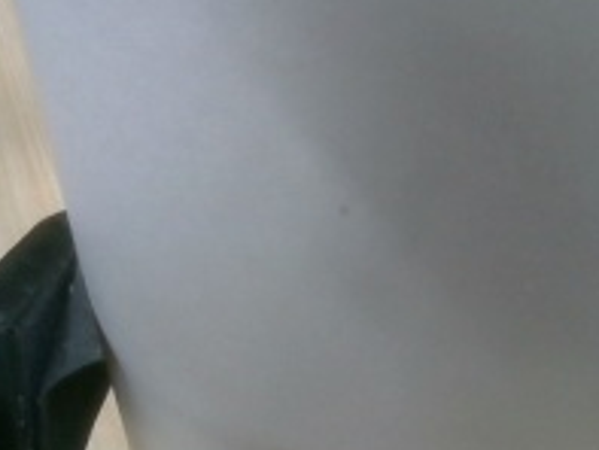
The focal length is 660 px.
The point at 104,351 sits 7.0 cm from the camera.
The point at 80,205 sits 6.0 cm from the camera.
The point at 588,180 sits 4.7 cm from the camera.
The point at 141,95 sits 4.7 cm from the camera.
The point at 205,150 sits 4.7 cm from the camera.
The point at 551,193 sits 4.7 cm from the camera.
